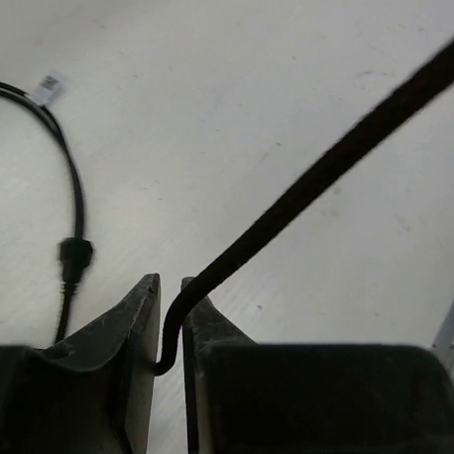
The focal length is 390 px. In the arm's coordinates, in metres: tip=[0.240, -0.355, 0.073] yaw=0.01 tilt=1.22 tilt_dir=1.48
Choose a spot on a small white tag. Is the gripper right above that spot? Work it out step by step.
Small white tag: at (54, 83)
Where the gripper would land: (144, 307)
Error right in the image ≈ -0.058 m
Error up in the image ≈ 0.124 m
Image right, in the arm's axes = (cos(yaw), sin(yaw)) = (cos(0.01), sin(0.01)) = (1.000, 0.010)
Image up, in the arm's axes = (-sin(yaw), cos(yaw)) = (-0.010, 1.000)
Move = error right × image right + error up × image up = -0.058 × (1.000, 0.010) + 0.124 × (-0.010, 1.000) = (-0.059, 0.123) m
New position = tip + move = (0.240, -0.355) + (-0.059, 0.123) = (0.181, -0.232) m
Distance to move = √((-0.059)² + 0.123²) = 0.136 m
Lined up (within 0.02 m)? 0.136 ≥ 0.02, so no
